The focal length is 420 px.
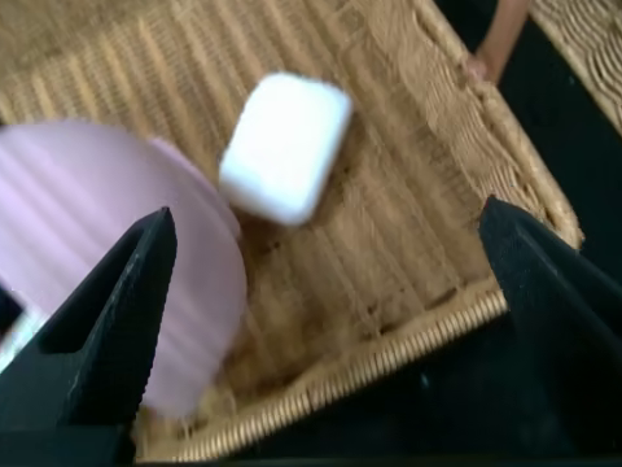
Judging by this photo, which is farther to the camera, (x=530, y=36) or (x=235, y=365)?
(x=530, y=36)

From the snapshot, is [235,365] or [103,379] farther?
[235,365]

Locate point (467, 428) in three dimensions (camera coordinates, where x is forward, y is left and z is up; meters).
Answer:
(0.233, -0.086, -0.107)

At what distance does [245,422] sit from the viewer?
18.2 centimetres

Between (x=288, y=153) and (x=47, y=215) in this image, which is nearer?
(x=47, y=215)

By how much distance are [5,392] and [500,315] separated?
239mm

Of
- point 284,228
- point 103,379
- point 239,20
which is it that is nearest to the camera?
point 103,379

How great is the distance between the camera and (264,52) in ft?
0.921

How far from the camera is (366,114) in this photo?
0.876 ft

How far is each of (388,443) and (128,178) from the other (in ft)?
0.641

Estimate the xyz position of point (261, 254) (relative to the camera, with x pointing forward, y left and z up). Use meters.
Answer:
(0.256, 0.031, -0.013)

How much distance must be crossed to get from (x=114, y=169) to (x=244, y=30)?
0.177m

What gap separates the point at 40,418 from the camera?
0.062m

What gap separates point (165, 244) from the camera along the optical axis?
108 millimetres

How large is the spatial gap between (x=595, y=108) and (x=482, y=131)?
107mm

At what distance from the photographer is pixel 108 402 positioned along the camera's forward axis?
0.250 ft

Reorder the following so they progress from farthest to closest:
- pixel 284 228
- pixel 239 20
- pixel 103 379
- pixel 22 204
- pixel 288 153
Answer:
pixel 239 20 → pixel 284 228 → pixel 288 153 → pixel 22 204 → pixel 103 379

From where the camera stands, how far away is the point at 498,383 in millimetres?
236

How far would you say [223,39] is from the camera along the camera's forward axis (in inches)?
11.23

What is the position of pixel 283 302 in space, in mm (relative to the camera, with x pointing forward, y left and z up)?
(250, 17, -41)

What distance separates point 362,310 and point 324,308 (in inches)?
0.86

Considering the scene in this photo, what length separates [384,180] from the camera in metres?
0.258

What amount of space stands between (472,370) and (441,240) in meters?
0.075
